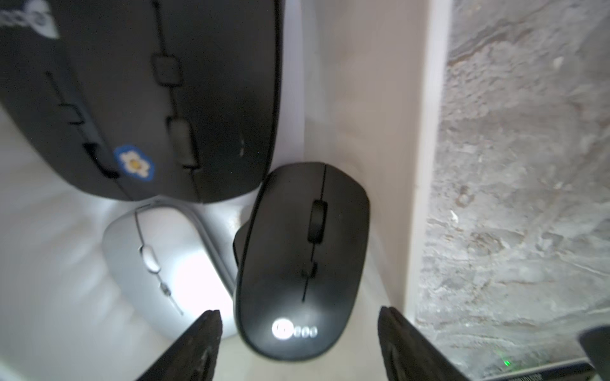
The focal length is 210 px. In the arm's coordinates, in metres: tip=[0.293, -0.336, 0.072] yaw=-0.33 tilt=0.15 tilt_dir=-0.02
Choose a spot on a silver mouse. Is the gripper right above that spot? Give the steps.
Silver mouse: at (158, 263)
Going straight down, the gripper lands at: (299, 315)
Error right in the picture ≈ -0.072 m
Error up in the picture ≈ 0.006 m
Picture right, in the arm's axes = (cos(yaw), sin(yaw)) = (cos(-0.33), sin(-0.33)) = (0.946, -0.324)
Picture up, in the arm's axes = (-sin(yaw), cos(yaw)) = (0.324, 0.946)
Move = error right × picture right + error up × picture up = -0.072 × (0.946, -0.324) + 0.006 × (0.324, 0.946) = (-0.066, 0.029) m
Target = tip + move = (0.293, -0.336) + (-0.066, 0.029) = (0.227, -0.307) m
Length of the move = √((-0.066)² + 0.029²) = 0.072 m
Lined up (within 0.02 m)? 0.072 ≥ 0.02, so no
